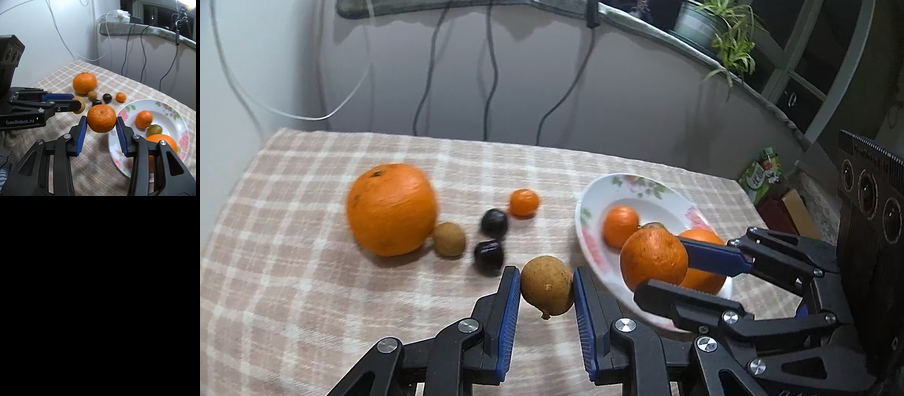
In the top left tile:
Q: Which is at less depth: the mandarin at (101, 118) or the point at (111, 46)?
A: The mandarin at (101, 118) sits closer.
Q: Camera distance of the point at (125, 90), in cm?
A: The point at (125, 90) sits about 27.4 cm away.
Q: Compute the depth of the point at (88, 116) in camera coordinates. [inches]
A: Approximately 4.5 in.
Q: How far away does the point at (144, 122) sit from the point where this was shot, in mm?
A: I'd estimate 159 mm.
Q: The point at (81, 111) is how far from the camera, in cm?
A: I'd say 15.6 cm.
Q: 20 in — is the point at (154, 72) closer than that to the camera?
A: yes
